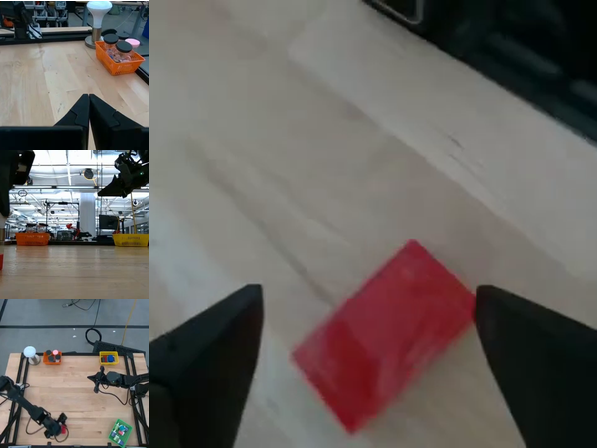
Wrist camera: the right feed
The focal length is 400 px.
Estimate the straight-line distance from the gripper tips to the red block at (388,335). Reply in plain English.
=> I estimate 34 millimetres.
